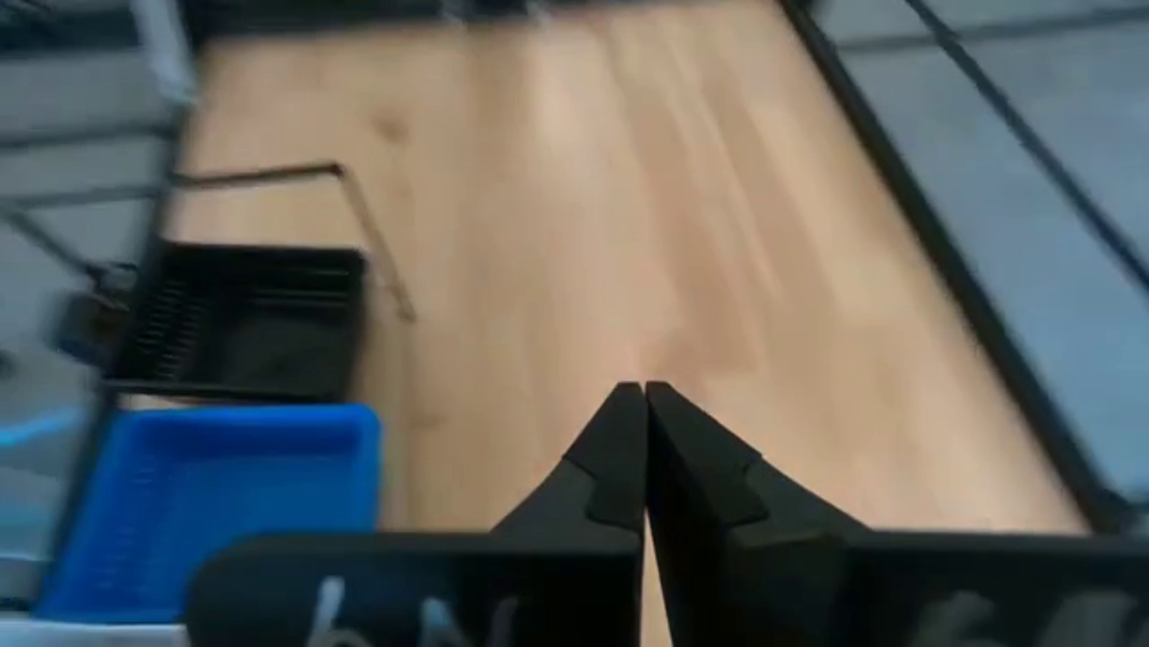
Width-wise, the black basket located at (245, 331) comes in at 161 mm.
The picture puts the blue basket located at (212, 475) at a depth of 387 mm.
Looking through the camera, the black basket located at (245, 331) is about 441 mm away.
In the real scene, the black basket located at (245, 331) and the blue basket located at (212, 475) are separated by 110 mm, point to point.
